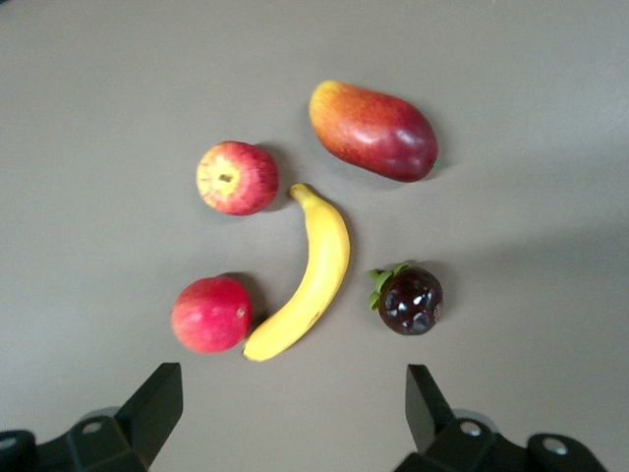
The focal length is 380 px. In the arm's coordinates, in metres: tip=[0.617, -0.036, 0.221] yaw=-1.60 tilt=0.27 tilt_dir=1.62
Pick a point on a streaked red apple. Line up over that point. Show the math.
Streaked red apple: pixel (210, 317)
Where the gripper would land: (368, 277)
Offset right in the image ≈ -0.141 m
Offset up in the image ≈ -0.030 m
Image right, in the arm's axes = (cos(yaw), sin(yaw)) = (cos(-1.60), sin(-1.60)) = (-0.029, -1.000)
Image up, in the arm's axes = (-sin(yaw), cos(yaw)) = (1.000, -0.029)
Move = offset right * image right + offset up * image up = -0.141 * (-0.029, -1.000) + (-0.030) * (1.000, -0.029) = (-0.026, 0.142) m
Target = tip + move = (0.617, -0.036) + (-0.026, 0.142) = (0.591, 0.106) m
Distance to move = sqrt((-0.026)^2 + 0.142^2) = 0.144 m
Lined up before the move (within 0.02 m)? 0.144 >= 0.02, so no
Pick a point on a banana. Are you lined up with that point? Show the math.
Banana: pixel (285, 326)
Where the gripper would land: (368, 277)
Offset right in the image ≈ -0.076 m
Offset up in the image ≈ -0.044 m
Image right, in the arm's axes = (cos(yaw), sin(yaw)) = (cos(-1.60), sin(-1.60)) = (-0.029, -1.000)
Image up, in the arm's axes = (-sin(yaw), cos(yaw)) = (1.000, -0.029)
Move = offset right * image right + offset up * image up = -0.076 * (-0.029, -1.000) + (-0.044) * (1.000, -0.029) = (-0.042, 0.077) m
Target = tip + move = (0.617, -0.036) + (-0.042, 0.077) = (0.575, 0.041) m
Distance to move = sqrt((-0.042)^2 + 0.077^2) = 0.088 m
Lined up (within 0.02 m)? 0.088 >= 0.02, so no
